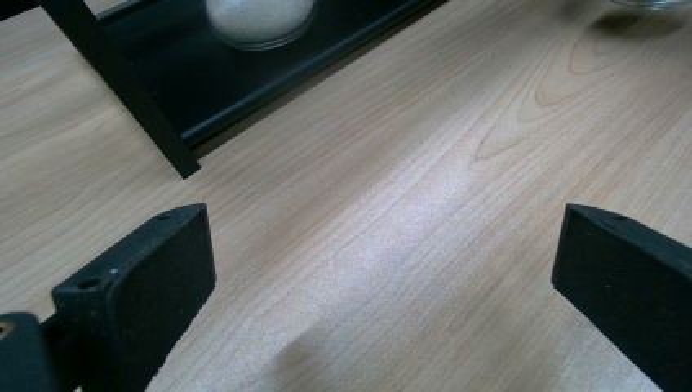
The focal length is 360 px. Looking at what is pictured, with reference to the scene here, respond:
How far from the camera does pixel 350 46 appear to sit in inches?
7.85

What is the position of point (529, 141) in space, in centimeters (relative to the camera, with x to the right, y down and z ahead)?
(7.8, -2.3, 15.0)

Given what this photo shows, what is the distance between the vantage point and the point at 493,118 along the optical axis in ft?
0.531

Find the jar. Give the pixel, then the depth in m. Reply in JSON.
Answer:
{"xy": [260, 20], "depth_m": 0.192}

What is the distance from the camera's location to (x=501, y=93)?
171 mm

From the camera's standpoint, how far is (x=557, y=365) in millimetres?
98

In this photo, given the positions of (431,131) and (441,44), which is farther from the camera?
(441,44)

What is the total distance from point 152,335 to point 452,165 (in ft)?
0.401

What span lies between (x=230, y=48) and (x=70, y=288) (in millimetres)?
195

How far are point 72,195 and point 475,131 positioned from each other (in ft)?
0.644

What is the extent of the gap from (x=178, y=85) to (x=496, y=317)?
194mm

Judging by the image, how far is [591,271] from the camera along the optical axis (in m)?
0.076

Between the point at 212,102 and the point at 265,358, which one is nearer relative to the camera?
the point at 265,358

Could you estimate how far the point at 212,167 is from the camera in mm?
171

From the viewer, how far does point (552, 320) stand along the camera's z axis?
0.106 m

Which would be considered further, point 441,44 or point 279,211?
point 441,44

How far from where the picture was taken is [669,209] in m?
0.121

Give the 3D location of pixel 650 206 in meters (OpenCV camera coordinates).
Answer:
(0.106, 0.004, 0.123)
